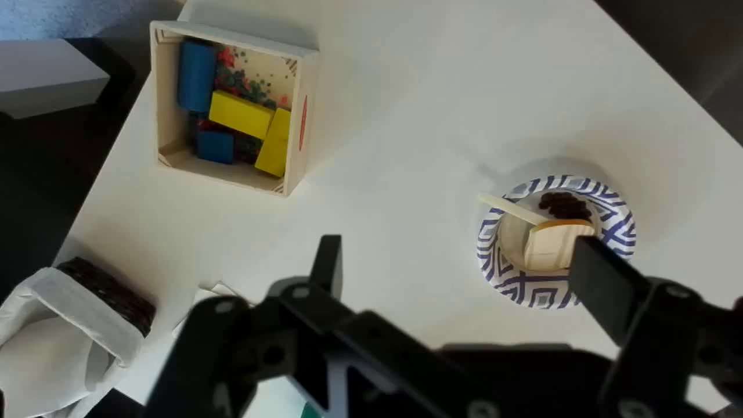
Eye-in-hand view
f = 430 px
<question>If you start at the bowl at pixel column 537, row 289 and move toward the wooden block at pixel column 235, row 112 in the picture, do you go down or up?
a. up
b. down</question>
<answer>a</answer>
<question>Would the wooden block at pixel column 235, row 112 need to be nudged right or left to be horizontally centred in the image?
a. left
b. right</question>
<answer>b</answer>
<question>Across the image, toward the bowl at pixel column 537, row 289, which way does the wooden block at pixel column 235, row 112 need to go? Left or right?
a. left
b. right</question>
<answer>b</answer>
